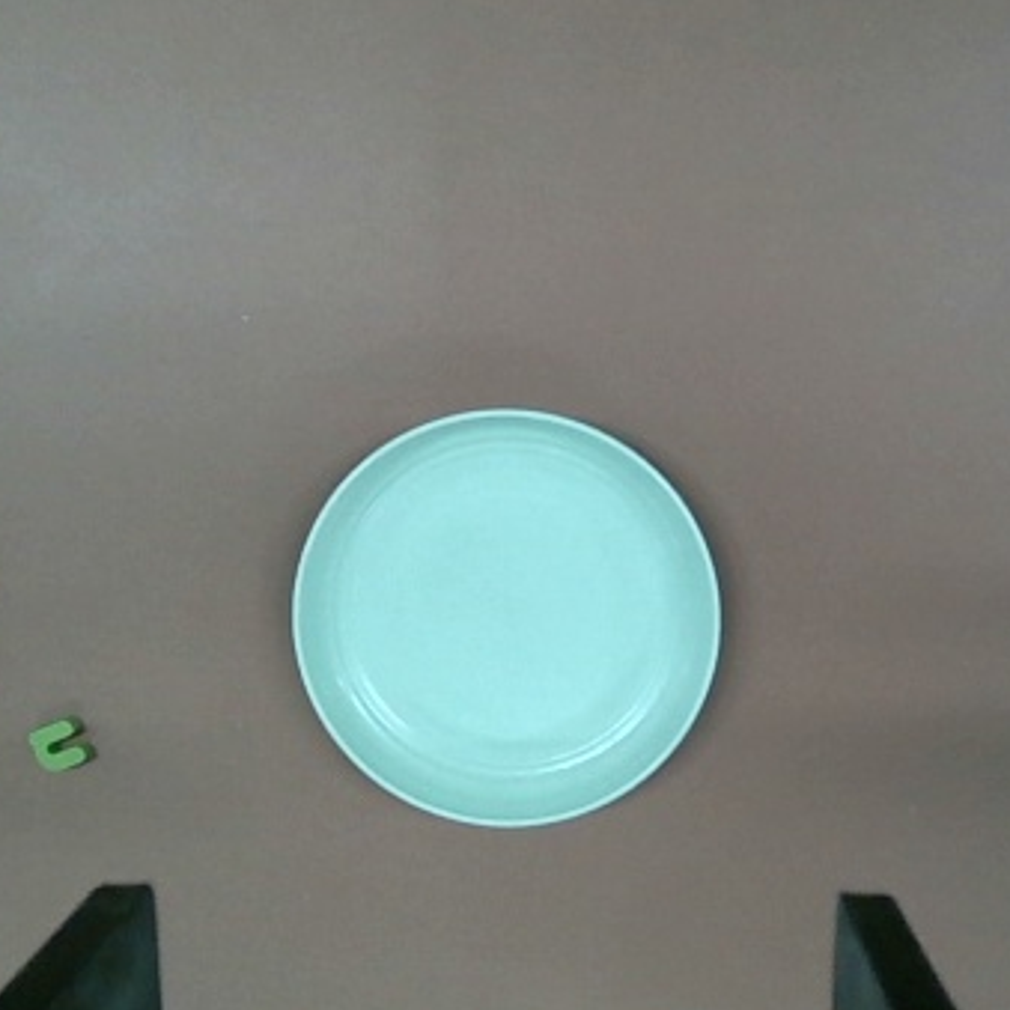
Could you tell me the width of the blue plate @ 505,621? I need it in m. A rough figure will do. 0.20
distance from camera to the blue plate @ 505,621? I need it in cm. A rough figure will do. 55
